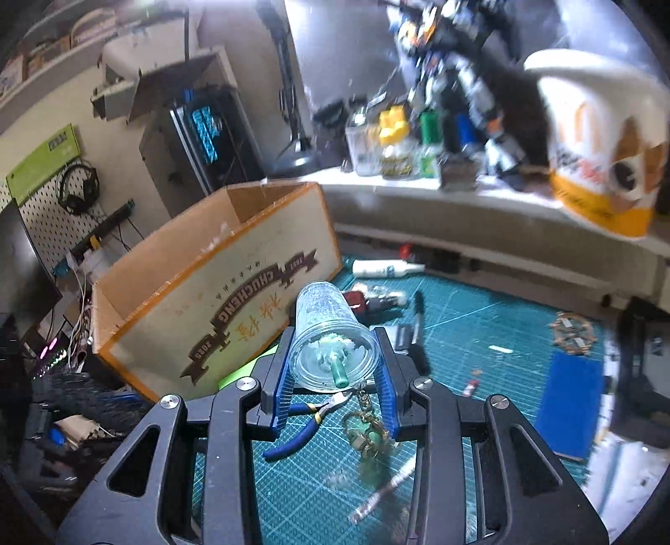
Seen from the camera, of point <223, 122> and point <311, 98> the further one is point <223, 122>.
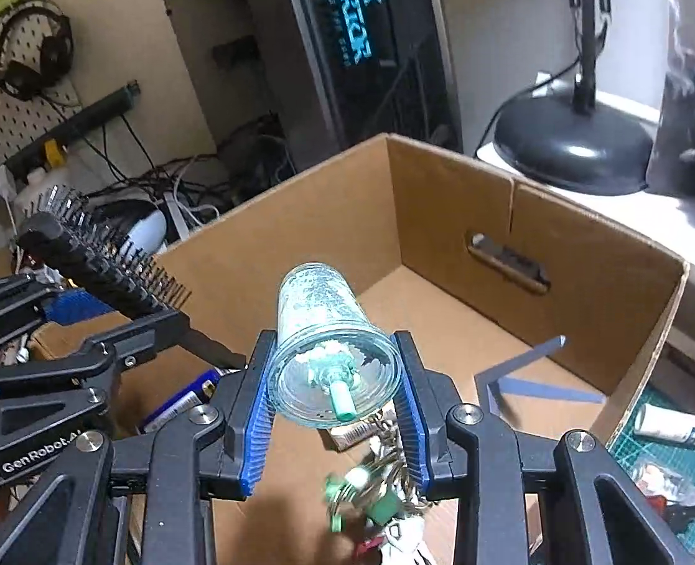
Seen from the camera, of point <187, 121> and point <449, 160> the further one is point <187, 121>.
